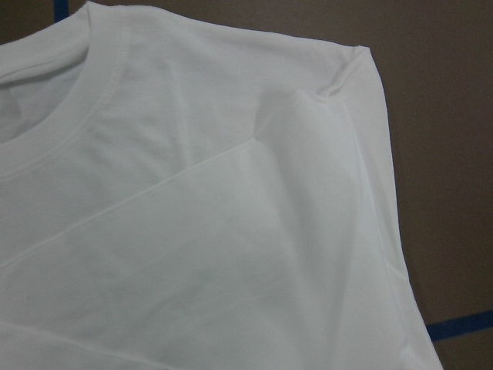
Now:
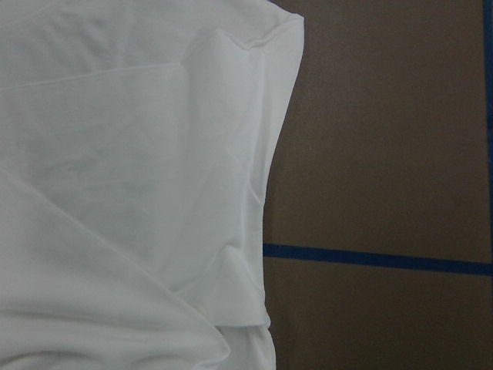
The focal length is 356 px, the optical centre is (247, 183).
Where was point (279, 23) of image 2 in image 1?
[346, 61]
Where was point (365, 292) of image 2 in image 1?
out of view
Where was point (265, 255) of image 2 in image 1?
[433, 341]
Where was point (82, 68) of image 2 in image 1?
[149, 179]
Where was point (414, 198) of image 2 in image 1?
out of view
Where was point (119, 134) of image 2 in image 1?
[216, 245]
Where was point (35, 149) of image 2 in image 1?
[124, 294]
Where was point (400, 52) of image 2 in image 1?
[483, 54]
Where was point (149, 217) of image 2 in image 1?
[286, 339]
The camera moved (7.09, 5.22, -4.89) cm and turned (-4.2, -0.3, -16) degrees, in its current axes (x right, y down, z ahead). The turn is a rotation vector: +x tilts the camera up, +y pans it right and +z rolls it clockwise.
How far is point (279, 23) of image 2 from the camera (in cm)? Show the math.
Match in image 1: (346, 61)
Lens distortion: small
Corrected for the turn = (346, 61) rotated by (4.2, 0.3, 16) degrees = (385, 65)
Parallax in x = 385 − 279 = 106 px
Pixels from centre = 385 − 247 = 138 px
Depth = (focal length × move right − pixels from centre × move ahead) ÷ parallax = (356 × 7.09 − 138 × (-4.89)) ÷ 106 = (2524.04 − (-674.82)) ÷ 106 = 3198.86 ÷ 106 = 30.2 cm
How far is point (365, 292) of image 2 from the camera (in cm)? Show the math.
Match in image 1: out of view, so can't triangulate
Depth by eye ≈ 27.3 cm
